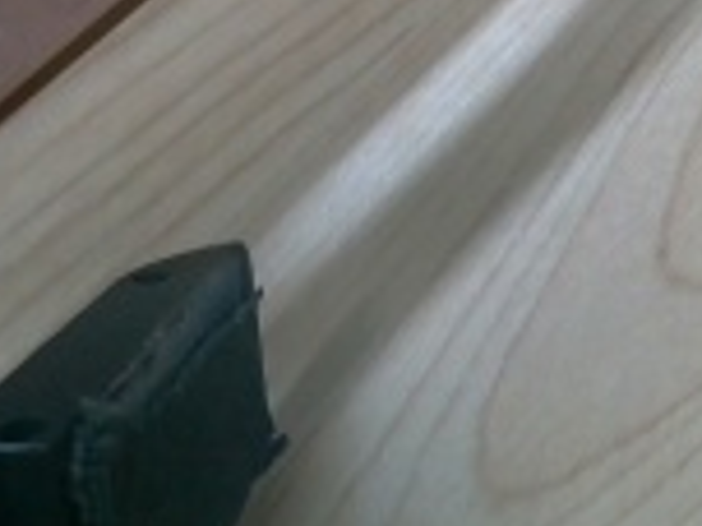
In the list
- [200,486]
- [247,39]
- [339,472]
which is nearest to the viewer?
[200,486]

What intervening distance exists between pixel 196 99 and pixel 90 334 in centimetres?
5.2

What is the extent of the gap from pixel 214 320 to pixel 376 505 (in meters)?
0.03

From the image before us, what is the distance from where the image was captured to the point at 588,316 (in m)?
0.11

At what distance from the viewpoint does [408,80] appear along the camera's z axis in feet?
0.40

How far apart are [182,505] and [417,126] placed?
57mm

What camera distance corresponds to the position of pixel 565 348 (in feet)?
0.34

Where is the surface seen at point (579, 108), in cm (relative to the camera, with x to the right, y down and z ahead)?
(2.7, -1.8, 11.6)

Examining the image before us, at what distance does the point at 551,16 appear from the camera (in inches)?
4.78

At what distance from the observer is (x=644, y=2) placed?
0.394ft

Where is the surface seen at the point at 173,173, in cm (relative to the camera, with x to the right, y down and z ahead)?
(-1.9, -1.0, 12.2)

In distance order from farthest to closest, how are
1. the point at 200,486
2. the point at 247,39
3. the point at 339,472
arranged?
the point at 247,39 > the point at 339,472 > the point at 200,486

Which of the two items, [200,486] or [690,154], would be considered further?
[690,154]

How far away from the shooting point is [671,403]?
101 mm

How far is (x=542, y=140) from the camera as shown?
115 mm

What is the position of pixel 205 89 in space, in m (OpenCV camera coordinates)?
(-0.016, -0.020, 0.126)

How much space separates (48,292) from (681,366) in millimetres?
70

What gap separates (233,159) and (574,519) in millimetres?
57

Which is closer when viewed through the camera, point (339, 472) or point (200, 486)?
point (200, 486)

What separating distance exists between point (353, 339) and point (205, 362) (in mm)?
30

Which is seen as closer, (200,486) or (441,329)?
(200,486)

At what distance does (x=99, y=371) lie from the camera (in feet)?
0.24

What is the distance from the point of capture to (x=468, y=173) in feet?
0.38
